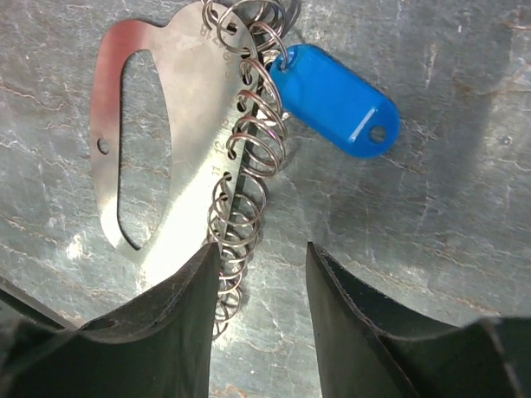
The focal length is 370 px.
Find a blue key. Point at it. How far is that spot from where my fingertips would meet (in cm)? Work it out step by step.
Where the fingertips would meet: pixel (261, 253), depth ~ 14.9 cm
Blue key: pixel (328, 97), depth ~ 12.4 cm
Ahead = object depth - fingertip depth = 12.4 - 14.9 = -2.5 cm
Right of the fingertips ~ 2.3 cm
Down from the fingertips ~ -5.5 cm
Total distance = sqrt(ahead**2 + right**2 + down**2) = sqrt((-2.5)**2 + 2.3**2 + (-5.5)**2) = 6.5 cm
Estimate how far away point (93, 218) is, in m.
0.209
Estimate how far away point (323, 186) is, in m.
0.144
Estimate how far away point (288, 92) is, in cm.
12.9
